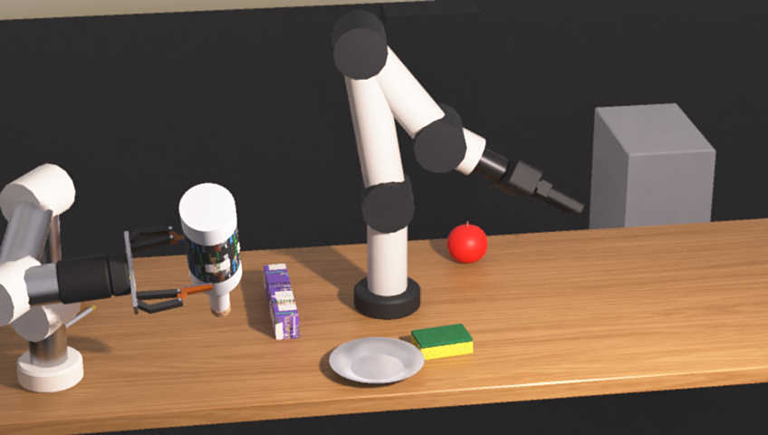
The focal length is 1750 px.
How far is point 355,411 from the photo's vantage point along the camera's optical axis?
271.5 cm

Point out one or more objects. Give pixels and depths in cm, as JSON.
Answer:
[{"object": "sponge", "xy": [443, 341], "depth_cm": 281.2}, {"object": "bottle", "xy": [212, 242], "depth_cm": 241.4}]

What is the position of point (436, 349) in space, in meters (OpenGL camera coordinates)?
(0.085, -0.211, -2.807)

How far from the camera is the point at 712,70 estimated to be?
6.751 metres

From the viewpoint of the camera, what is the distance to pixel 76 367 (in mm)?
2729

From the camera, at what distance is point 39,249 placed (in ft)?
8.357

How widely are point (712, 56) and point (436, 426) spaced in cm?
302.8

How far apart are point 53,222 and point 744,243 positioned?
1292 millimetres

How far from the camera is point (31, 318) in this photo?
267.3cm

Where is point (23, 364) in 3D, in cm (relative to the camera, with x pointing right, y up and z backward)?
(-56.2, -22.9, -273.0)

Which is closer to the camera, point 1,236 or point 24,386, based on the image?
point 24,386

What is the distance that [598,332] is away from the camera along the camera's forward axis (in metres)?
2.897

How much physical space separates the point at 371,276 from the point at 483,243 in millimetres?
263

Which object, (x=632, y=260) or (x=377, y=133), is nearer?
(x=377, y=133)

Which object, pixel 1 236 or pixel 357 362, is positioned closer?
pixel 357 362

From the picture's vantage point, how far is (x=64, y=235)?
5.385m

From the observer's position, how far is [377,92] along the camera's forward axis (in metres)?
2.798

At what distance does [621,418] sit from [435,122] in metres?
1.763
